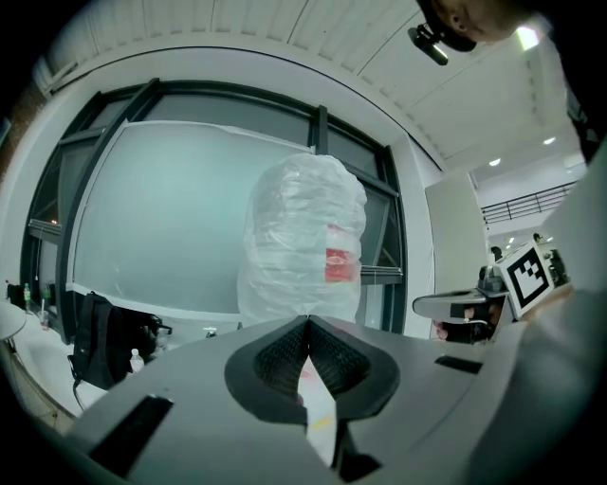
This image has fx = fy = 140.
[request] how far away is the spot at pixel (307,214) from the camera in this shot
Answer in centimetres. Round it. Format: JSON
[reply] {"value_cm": 23}
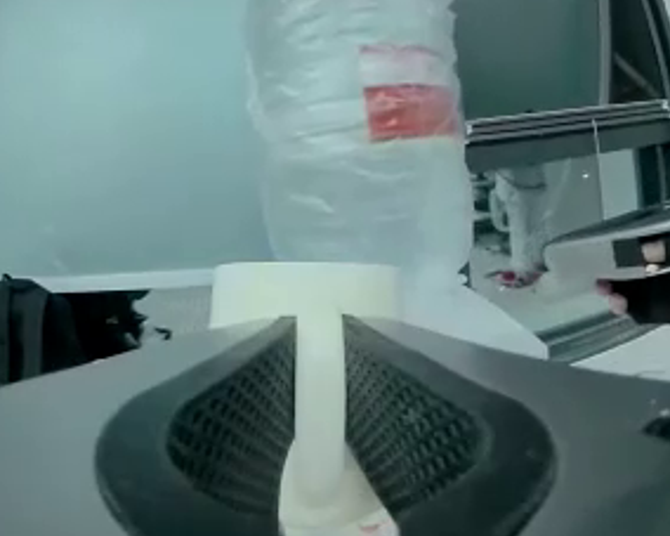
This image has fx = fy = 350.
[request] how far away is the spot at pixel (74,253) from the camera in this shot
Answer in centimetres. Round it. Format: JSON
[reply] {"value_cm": 95}
